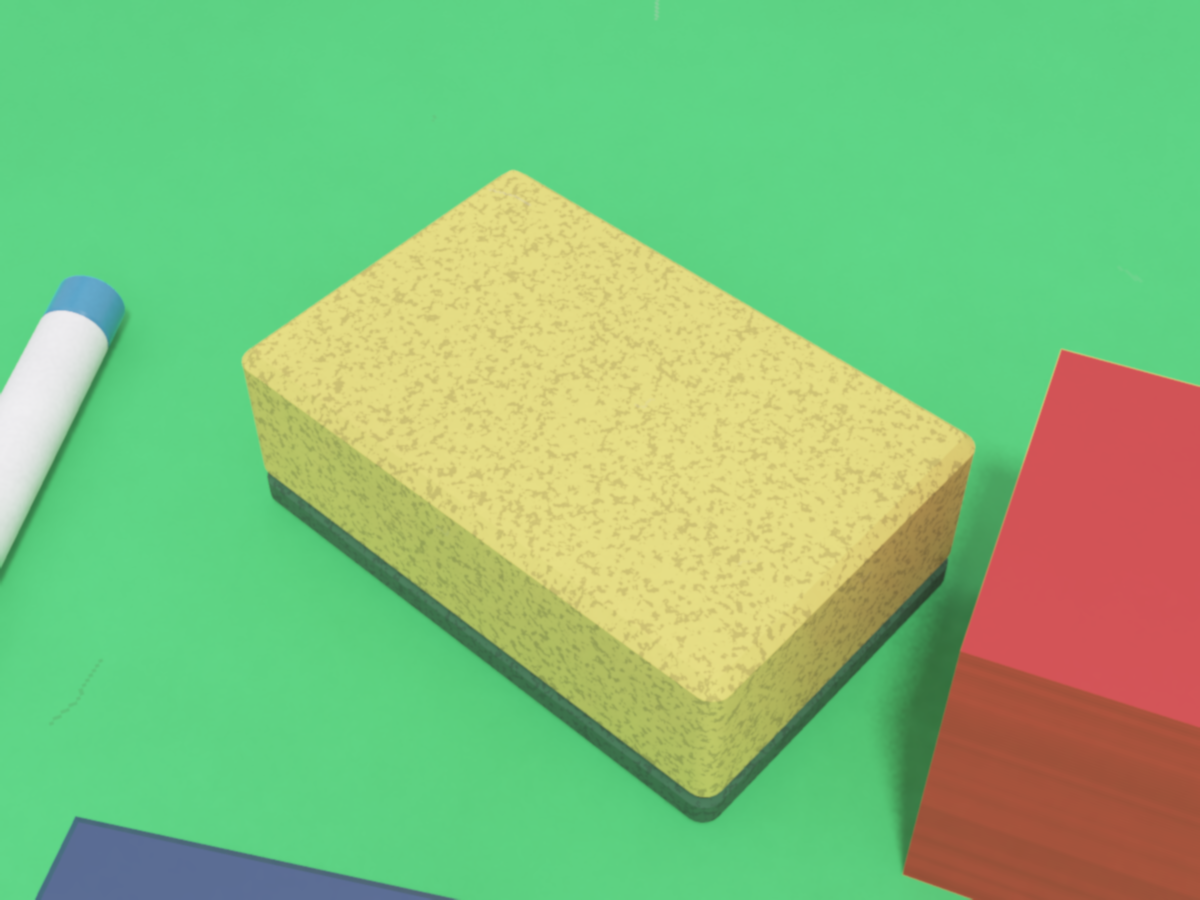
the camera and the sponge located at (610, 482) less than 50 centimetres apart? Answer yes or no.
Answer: yes
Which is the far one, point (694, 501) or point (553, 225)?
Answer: In terms of distance to the camera, between point (694, 501) and point (553, 225) the larger belongs to point (553, 225).
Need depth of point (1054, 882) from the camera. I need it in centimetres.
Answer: Along the camera's viewing axis, point (1054, 882) is 23.0 centimetres out.
